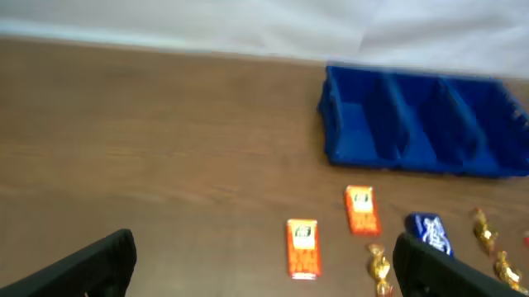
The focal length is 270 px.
1. The orange box at column 302, row 228 within 590 mm of the fingers' ends? Return JSON.
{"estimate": true}
